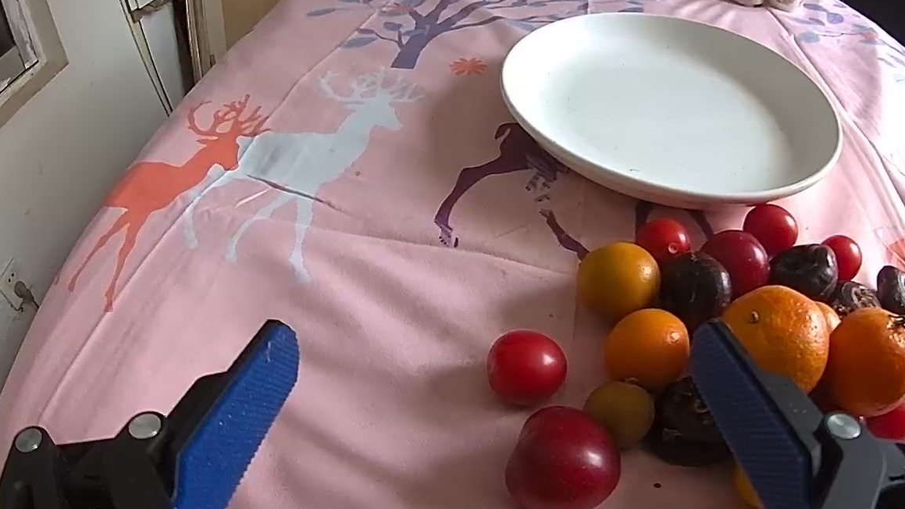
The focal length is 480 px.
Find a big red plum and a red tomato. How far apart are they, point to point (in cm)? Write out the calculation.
Big red plum: at (561, 460), depth ≈ 13.5 cm
Red tomato: at (525, 366), depth ≈ 17.9 cm
Gap in the image plane ≈ 2.0 cm
Depth gap = 17.9 - 13.5 = 4.4 cm
Straight-line distance = sqrt(gap in the image plane^2 + depth gap^2) = sqrt(2.0^2 + 4.4^2) = 4.8 cm
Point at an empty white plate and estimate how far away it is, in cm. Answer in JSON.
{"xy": [664, 102], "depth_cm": 35.5}
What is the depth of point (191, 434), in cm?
6.2
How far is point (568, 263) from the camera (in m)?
0.250
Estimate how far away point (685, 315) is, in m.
0.192
